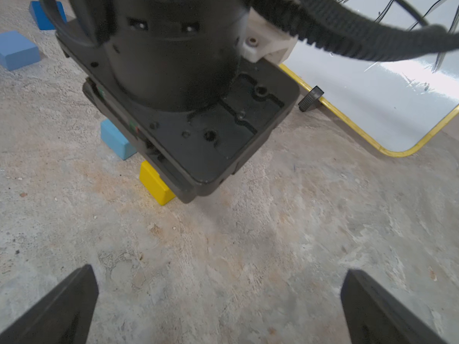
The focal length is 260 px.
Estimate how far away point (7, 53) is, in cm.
22.7
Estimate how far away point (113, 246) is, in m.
0.166
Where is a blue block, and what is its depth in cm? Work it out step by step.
Position in the image: (10, 48)
Opposite edges: (7, 32), (16, 68)
Size in the image = √((16 − 7)² + (68 − 32)²) = 37 px
Real size ≈ 3.6 cm
Depth = focal length × real size ÷ size in the image = 260 × 3.6 ÷ 37 = 25.3 cm
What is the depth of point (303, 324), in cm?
16.9
